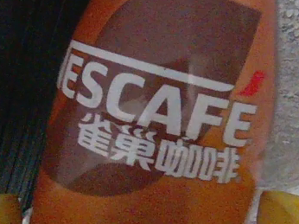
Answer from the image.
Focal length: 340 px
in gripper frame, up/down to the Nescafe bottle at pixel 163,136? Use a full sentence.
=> According to the wrist camera, the Nescafe bottle at pixel 163,136 sits relative to the claw's center line at 3.1 cm up.
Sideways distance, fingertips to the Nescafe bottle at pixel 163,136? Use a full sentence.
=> The TCP must translate sideways to align with the Nescafe bottle at pixel 163,136, by 0.5 cm to the right.
